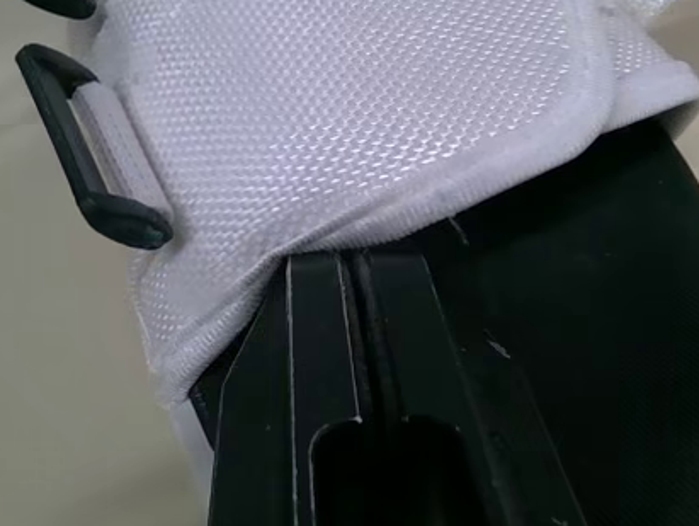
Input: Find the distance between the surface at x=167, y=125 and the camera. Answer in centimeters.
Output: ~9.8 centimeters.
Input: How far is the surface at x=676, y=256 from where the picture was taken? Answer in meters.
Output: ~0.114 meters.
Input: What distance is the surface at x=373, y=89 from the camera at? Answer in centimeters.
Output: ~9.3 centimeters.
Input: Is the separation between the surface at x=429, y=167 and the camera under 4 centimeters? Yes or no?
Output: No.
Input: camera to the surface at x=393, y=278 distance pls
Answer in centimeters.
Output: ~8.1 centimeters.
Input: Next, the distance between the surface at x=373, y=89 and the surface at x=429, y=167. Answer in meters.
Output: ~0.015 meters.
